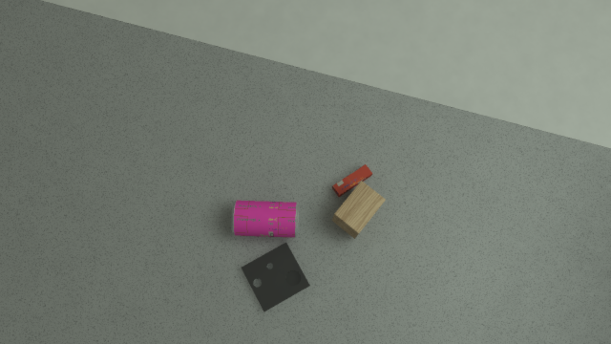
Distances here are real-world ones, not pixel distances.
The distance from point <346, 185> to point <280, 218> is 0.15 m.
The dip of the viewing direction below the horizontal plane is 75°.
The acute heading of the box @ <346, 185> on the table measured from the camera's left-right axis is 34°.
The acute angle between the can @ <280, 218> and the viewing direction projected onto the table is 90°.
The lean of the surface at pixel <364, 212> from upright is 90°.
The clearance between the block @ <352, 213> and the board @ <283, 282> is 0.10 m.
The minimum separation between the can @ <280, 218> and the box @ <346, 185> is 0.08 m.
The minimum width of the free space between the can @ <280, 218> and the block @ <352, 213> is 0.06 m.
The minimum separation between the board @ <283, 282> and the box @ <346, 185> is 0.14 m.
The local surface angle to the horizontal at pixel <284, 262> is 0°.
